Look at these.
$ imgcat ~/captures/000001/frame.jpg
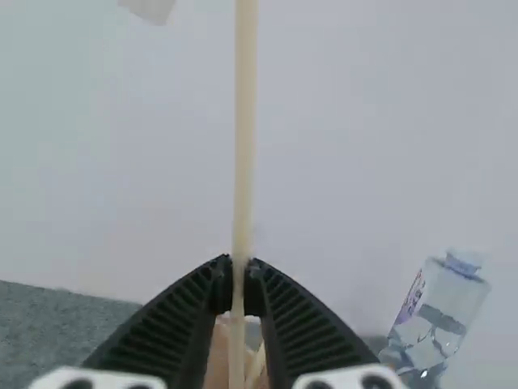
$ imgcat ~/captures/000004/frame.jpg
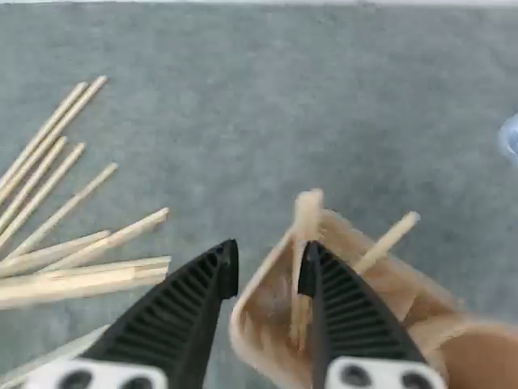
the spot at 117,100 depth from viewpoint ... 36.7cm
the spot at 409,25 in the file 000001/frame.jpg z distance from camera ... 37.6cm
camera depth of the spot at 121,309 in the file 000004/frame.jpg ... 31.6cm
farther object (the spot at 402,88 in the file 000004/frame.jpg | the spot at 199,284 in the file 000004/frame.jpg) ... the spot at 402,88 in the file 000004/frame.jpg
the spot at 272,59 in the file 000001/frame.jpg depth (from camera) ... 38.5cm
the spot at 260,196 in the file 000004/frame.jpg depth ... 34.5cm
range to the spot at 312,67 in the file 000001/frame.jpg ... 39.4cm
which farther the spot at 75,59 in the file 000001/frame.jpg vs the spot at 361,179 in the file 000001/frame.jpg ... the spot at 361,179 in the file 000001/frame.jpg
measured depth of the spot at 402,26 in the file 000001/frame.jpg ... 37.5cm
